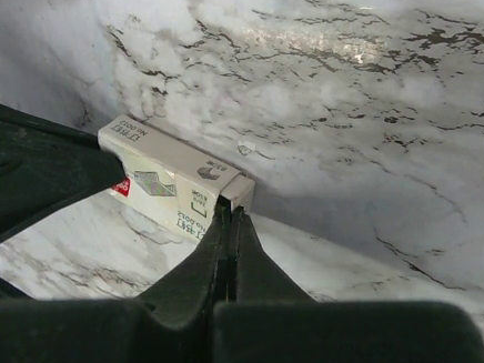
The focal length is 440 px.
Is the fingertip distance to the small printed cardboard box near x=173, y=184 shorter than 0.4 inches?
No.
